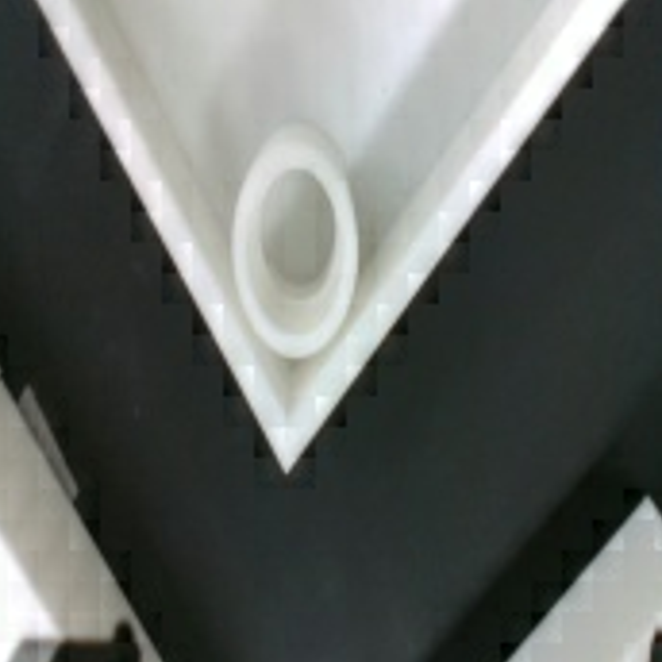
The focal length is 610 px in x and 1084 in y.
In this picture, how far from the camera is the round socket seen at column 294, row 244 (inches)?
I'd estimate 7.3 inches.

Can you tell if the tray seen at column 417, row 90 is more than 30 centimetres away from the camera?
no

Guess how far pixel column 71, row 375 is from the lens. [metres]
0.193 metres from the camera.

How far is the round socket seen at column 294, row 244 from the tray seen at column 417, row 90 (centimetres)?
Best guess: 4.5 centimetres.

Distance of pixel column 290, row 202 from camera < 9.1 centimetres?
no

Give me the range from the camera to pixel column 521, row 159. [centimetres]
Approximately 18.2 centimetres.

